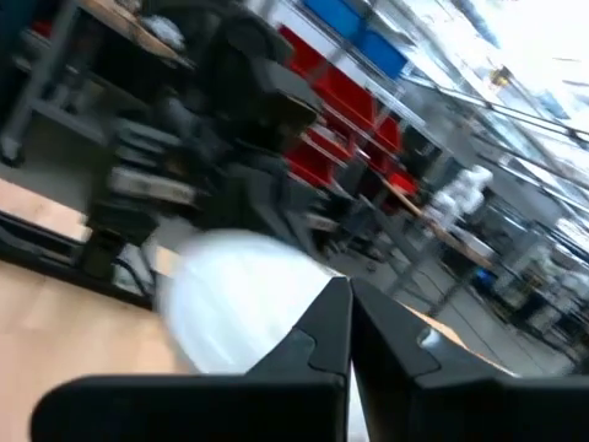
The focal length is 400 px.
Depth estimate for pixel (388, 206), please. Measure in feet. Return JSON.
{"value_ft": 13.1}
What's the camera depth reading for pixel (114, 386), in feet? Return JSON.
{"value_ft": 0.1}
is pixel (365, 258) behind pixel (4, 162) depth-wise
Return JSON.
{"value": true}
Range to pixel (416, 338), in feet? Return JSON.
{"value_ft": 0.2}
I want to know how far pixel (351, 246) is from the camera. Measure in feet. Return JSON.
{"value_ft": 13.4}
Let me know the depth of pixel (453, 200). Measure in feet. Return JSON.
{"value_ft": 10.2}
